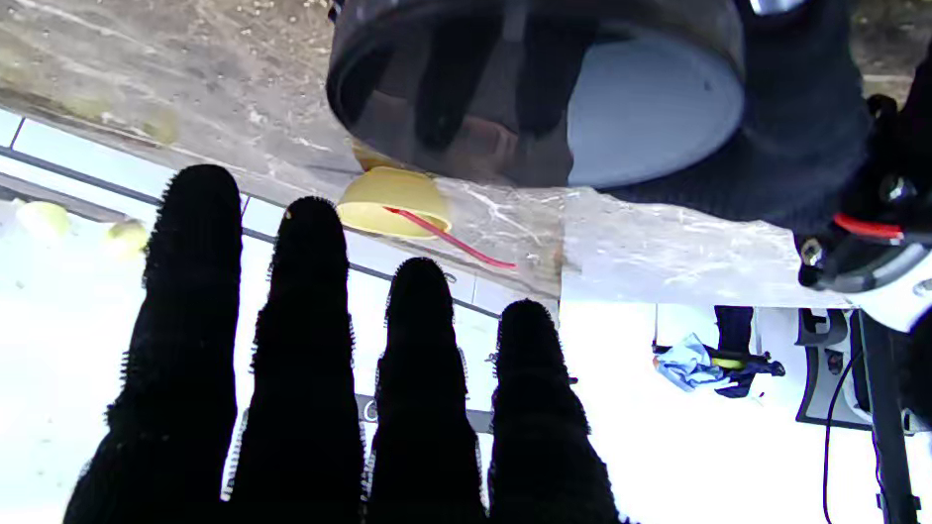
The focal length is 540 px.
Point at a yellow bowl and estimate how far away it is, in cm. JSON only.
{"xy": [387, 186], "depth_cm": 42.4}
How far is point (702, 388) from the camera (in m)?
2.081
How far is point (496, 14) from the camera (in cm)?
8.8
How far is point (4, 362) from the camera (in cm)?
48.9
